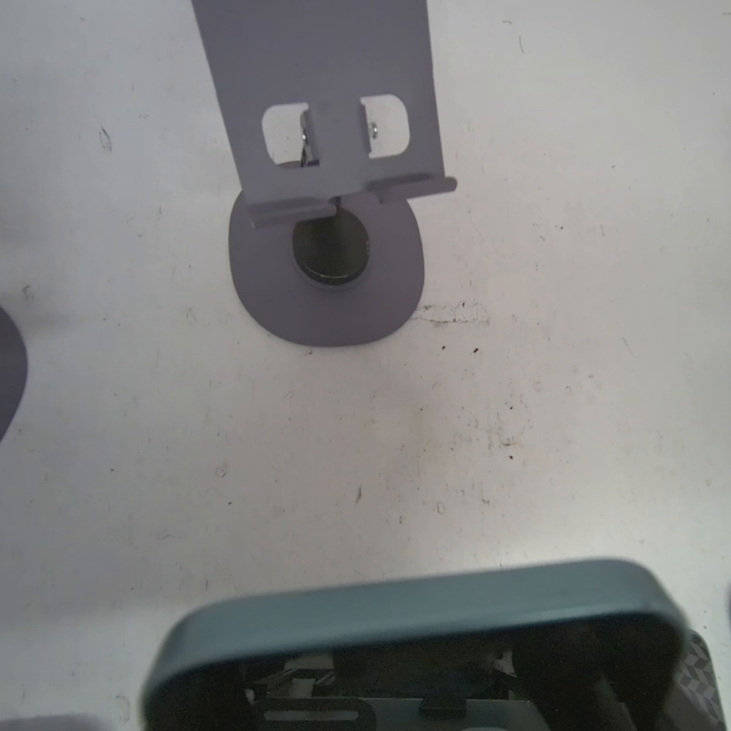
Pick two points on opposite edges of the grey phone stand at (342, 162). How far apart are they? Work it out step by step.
Real size ≈ 5.9 cm
Edges: (239, 177), (440, 148)
Size in pixels = √((440 - 239)² + (177 - 148)²) = 203 px
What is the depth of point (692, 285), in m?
0.226
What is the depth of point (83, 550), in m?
0.144
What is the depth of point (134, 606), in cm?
14.4
